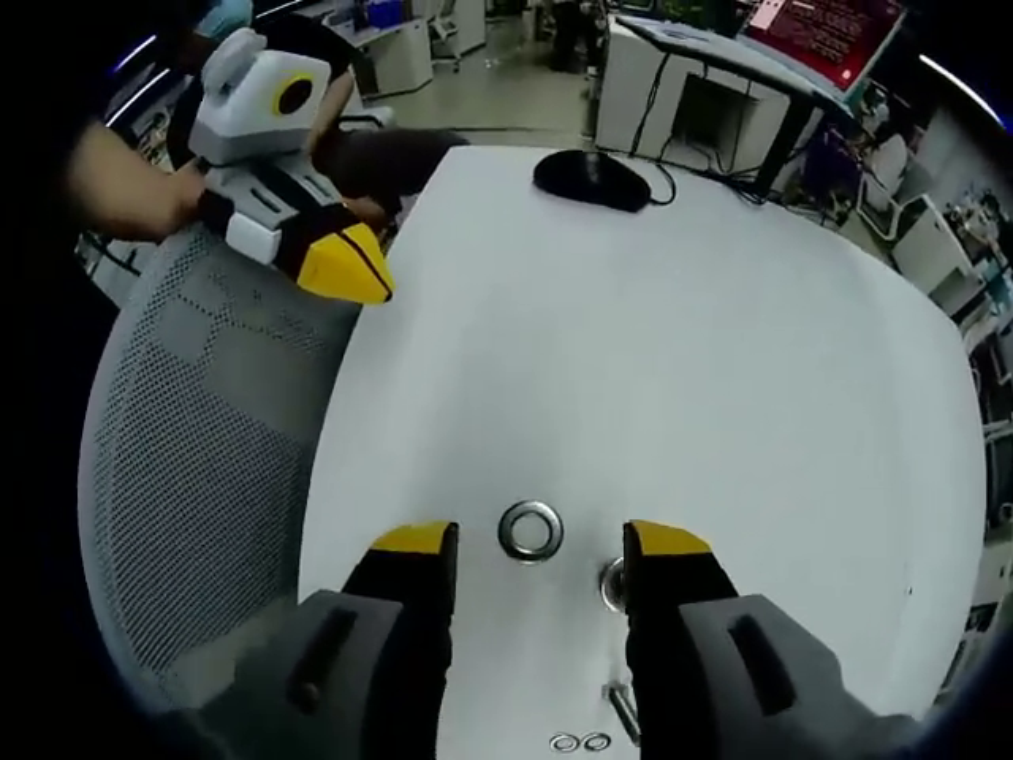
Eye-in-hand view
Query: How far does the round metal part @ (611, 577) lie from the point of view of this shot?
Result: approx. 150 mm
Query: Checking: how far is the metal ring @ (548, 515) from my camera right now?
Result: approx. 174 mm
